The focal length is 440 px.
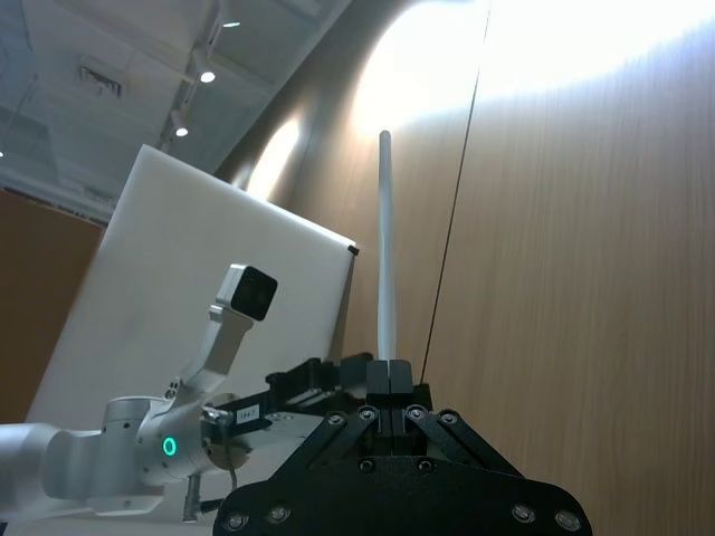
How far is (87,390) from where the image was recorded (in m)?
0.758

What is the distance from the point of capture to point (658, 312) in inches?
18.04

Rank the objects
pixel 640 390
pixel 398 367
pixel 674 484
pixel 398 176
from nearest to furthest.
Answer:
pixel 398 367 → pixel 674 484 → pixel 640 390 → pixel 398 176

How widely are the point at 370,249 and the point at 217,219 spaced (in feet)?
1.148

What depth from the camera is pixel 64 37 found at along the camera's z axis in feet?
9.469

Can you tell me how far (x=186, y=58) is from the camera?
2981 millimetres

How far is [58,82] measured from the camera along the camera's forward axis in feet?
10.682

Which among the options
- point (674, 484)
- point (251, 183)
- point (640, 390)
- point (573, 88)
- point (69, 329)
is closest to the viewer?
point (674, 484)

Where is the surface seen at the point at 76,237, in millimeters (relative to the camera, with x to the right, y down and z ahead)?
(-506, -56, 778)

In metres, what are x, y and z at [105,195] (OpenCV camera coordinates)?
(-2.687, -0.766, 4.608)

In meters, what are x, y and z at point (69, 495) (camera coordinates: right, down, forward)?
(-0.228, 0.178, 0.341)

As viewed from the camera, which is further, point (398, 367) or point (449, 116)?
point (449, 116)

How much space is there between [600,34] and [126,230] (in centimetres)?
86.6

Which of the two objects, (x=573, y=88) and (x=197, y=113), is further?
(x=197, y=113)

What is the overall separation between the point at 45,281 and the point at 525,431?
791 mm

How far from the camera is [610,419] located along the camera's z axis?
46.8 cm

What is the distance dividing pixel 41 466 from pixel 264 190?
206.4cm

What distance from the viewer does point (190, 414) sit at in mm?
322

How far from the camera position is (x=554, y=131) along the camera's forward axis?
2.175 feet

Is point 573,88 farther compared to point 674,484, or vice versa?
point 573,88

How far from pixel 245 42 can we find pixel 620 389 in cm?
305.0

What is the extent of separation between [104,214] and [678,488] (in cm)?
524.4

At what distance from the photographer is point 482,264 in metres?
0.702
